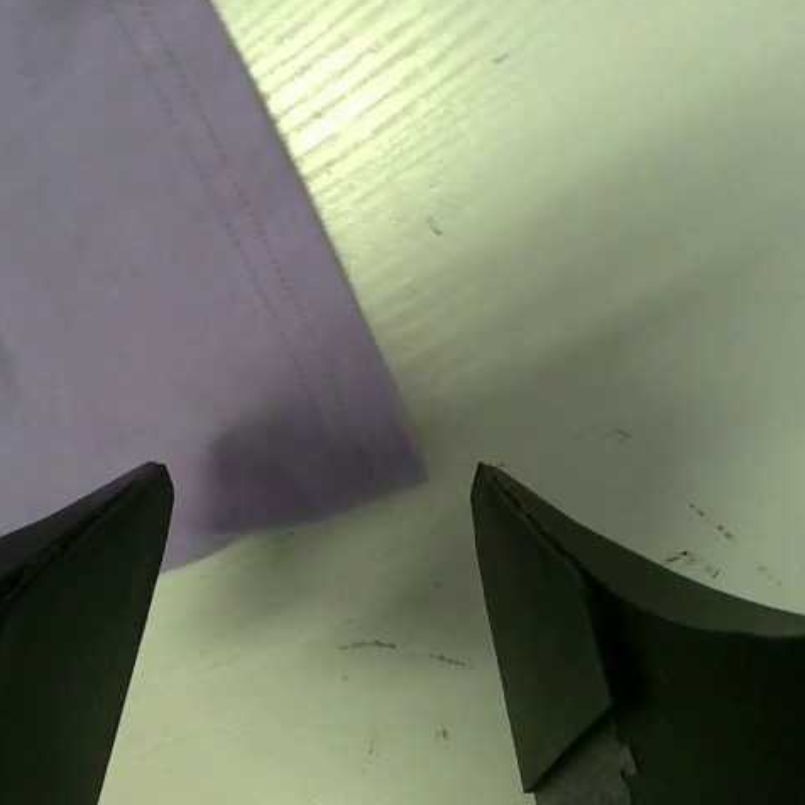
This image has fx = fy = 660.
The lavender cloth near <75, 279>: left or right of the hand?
Left.
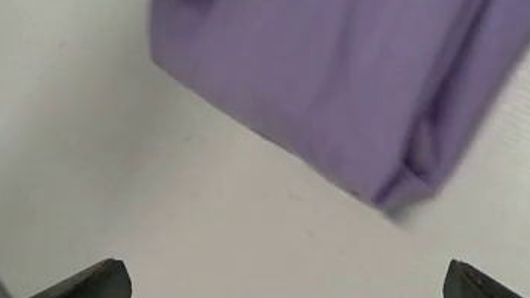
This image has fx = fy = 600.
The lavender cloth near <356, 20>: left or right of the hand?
Right.
